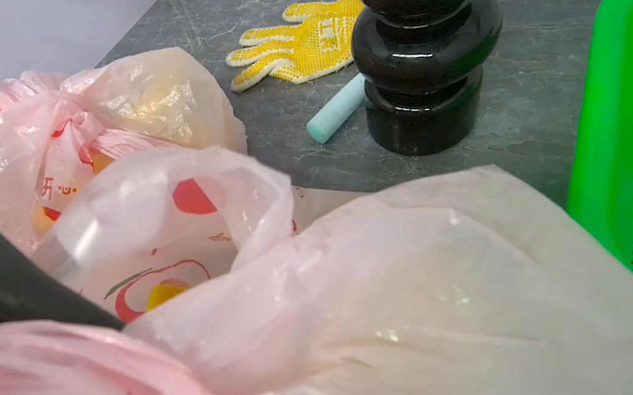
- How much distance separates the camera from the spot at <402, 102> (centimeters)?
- It's about 36.0 centimeters away.
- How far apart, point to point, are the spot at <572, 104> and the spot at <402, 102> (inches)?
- 5.7 inches or so.
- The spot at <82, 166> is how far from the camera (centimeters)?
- The spot at <82, 166> sits about 27.4 centimeters away.
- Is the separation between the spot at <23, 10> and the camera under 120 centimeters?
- Yes.
